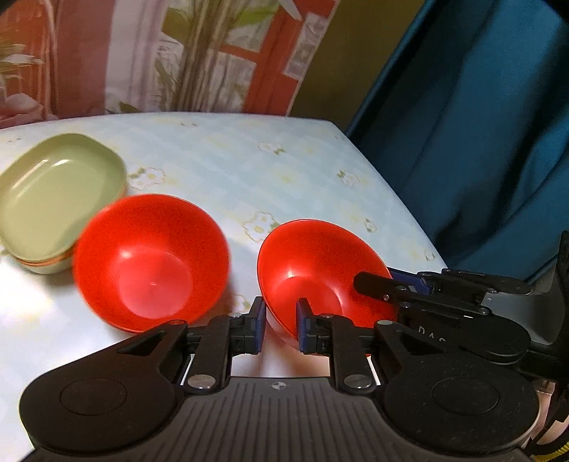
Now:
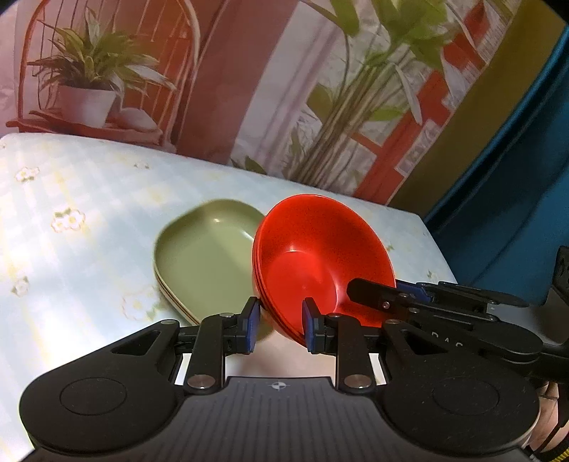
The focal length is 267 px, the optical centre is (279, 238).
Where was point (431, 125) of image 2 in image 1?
[314, 19]
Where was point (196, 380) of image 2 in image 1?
on the gripper
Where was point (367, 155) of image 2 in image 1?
[243, 65]
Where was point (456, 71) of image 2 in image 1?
out of view
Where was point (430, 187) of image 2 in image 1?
[341, 91]
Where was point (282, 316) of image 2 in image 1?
moved
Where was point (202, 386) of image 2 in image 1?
on the gripper
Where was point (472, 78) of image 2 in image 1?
out of view
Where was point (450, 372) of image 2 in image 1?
on the gripper
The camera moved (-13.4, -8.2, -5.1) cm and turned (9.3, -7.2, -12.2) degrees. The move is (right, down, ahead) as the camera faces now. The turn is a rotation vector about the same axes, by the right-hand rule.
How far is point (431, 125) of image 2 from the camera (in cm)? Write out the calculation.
In image 1: (314, 19)
Lens distortion: too large to triangulate
Estimated depth ~ 47.2 cm
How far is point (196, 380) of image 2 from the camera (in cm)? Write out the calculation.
In image 1: it moves with the camera, so can't triangulate
Estimated depth ~ 6.0 cm
